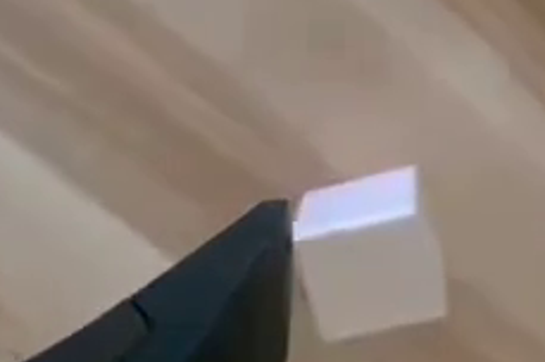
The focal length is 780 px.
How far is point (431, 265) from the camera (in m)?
0.179
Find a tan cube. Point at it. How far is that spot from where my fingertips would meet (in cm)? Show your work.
Where the fingertips would meet: at (447, 230), depth ≈ 10.9 cm
Tan cube: at (365, 256), depth ≈ 17.9 cm
Forward = object depth - fingertip depth = 17.9 - 10.9 = 7.0 cm
Right of the fingertips ≈ -1.2 cm
Down from the fingertips ≈ 1.8 cm
Straight-line distance = √(forward² + right² + down²) = √(7.0² + (-1.2)² + 1.8²) = 7.3 cm
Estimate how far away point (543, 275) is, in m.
0.209
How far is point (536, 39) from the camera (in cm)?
19.1
